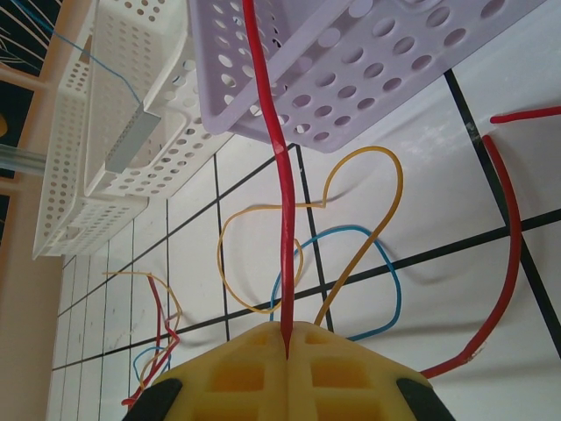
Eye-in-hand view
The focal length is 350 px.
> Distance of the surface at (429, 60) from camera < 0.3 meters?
Yes
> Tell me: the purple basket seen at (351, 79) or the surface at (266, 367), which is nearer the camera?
The closer one is the surface at (266, 367).
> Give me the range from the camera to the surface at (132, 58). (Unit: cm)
Close to 43.3 centimeters.
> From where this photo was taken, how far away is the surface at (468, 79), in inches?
I'd estimate 6.1 inches.
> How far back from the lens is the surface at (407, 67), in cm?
Close to 15.1 centimeters.
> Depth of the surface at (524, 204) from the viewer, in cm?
That's 13.1 centimeters.
